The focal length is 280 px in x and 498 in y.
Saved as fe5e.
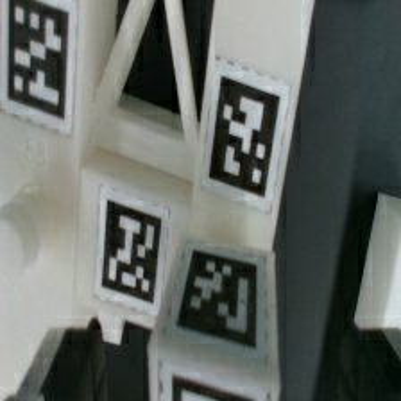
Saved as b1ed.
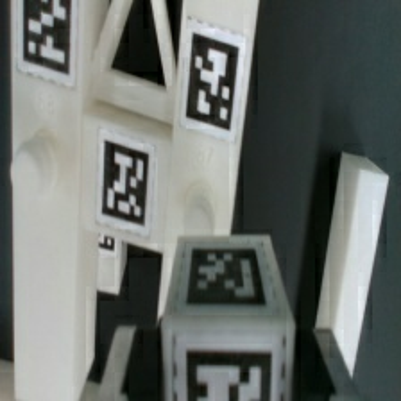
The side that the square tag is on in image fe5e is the left.
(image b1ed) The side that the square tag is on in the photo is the left.
